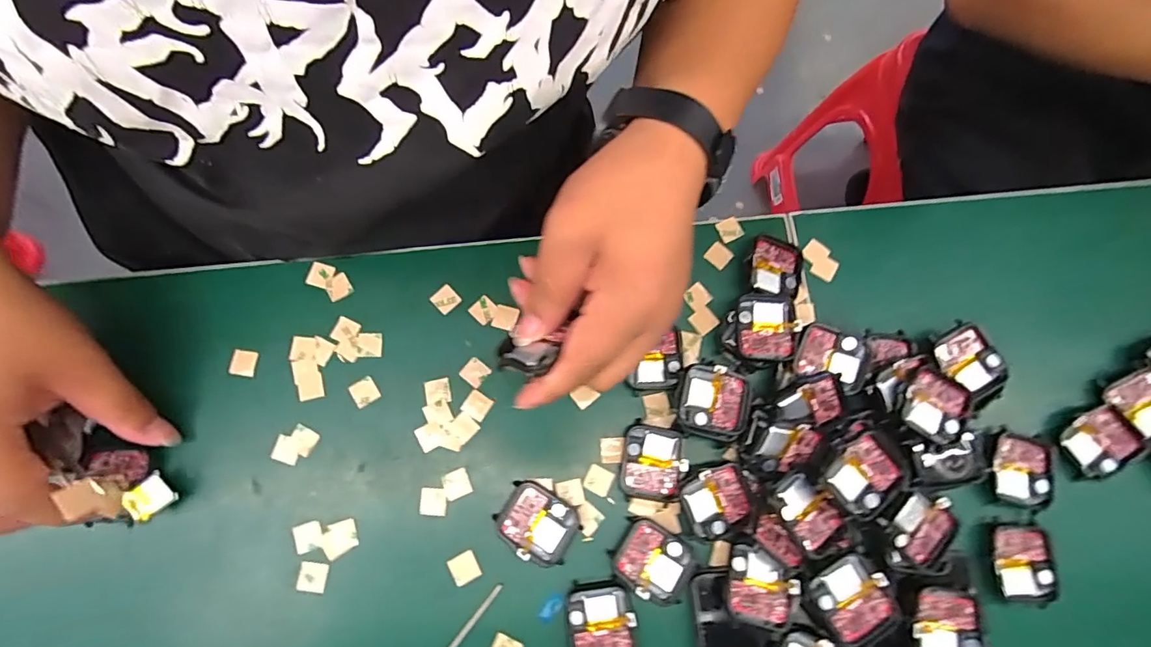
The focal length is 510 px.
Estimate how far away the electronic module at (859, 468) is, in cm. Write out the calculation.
Endpoints: (836, 499), (894, 442)
Actual size: about 4.5 cm
Size in the image = sqrt((894 - 836)^2 + (499 - 442)^2) = 81 px
Distance from the camera = focal length * actual size / size in the image = 510 * 4.5 / 81 = 28.3 cm
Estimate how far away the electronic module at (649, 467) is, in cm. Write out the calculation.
Endpoints: (652, 426), (652, 500)
Actual size: about 4.6 cm
Size in the image = 500 - 426 = 74 px
Distance from the camera = focal length * actual size / size in the image = 510 * 4.6 / 74 = 31.7 cm
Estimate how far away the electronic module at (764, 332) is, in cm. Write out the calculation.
Endpoints: (764, 294), (764, 361)
Actual size: about 4.3 cm
Size in the image = 361 - 294 = 67 px
Distance from the camera = focal length * actual size / size in the image = 510 * 4.3 / 67 = 32.7 cm
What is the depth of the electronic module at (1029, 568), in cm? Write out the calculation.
Endpoints: (1023, 524), (1023, 602)
Actual size: about 4.6 cm
Size in the image = 602 - 524 = 78 px
Distance from the camera = focal length * actual size / size in the image = 510 * 4.6 / 78 = 30.1 cm
